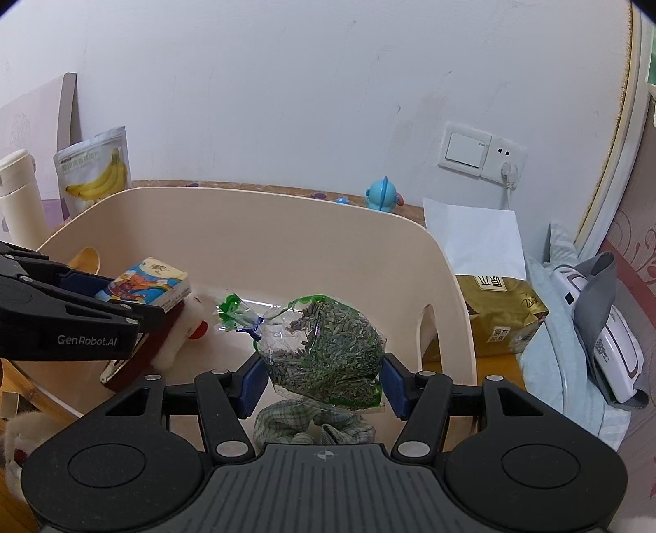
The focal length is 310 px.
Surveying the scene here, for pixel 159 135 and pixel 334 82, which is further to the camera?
pixel 159 135

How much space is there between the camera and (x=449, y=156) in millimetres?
500

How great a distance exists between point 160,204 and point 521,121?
1.912 feet

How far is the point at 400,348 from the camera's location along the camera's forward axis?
24.0cm

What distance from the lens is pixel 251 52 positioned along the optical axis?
0.422 metres

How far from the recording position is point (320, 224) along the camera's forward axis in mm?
253

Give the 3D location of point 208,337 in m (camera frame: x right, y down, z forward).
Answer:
(-0.108, 0.064, 0.260)

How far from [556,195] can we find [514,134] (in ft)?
0.564

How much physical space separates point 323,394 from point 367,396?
0.065ft

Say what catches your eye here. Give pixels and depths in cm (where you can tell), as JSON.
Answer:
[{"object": "checked green cloth", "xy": [311, 423]}, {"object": "plush toy", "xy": [184, 328], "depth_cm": 23.4}, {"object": "gold bag", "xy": [501, 312], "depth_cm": 24.3}]

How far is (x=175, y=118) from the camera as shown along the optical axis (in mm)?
495

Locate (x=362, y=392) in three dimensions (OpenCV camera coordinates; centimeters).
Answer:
(1.5, 5.4, 12.5)

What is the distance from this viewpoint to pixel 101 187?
362mm

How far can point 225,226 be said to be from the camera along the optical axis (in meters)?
0.265

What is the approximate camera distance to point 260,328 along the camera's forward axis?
13.0cm

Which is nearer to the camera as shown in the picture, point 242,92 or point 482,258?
point 482,258

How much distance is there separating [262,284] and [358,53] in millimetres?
405

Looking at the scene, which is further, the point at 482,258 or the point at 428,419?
the point at 482,258
